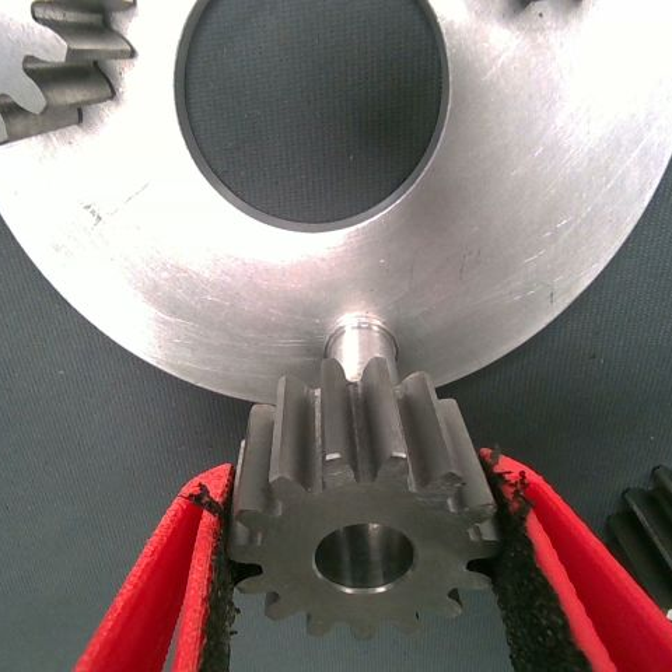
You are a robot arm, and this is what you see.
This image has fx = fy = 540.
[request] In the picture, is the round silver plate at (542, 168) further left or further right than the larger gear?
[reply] right
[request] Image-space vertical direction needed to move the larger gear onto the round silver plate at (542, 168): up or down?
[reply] up
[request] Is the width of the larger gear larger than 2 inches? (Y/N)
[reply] N.
